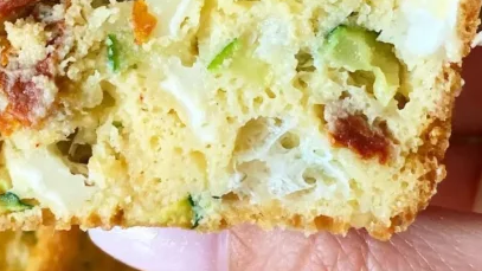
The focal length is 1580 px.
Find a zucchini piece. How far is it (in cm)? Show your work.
Location: (364, 58)
Endpoints: (329, 31), (399, 85)
Apparent span = √((399 − 329)² + (85 − 31)²) = 88 px
Physical span ≈ 1.2 cm
Depth = focal length × physical span / apparent span = 1580 × 1.2 / 88 = 21.5 cm
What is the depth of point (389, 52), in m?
0.212
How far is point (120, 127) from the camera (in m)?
0.217
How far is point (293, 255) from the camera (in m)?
0.231
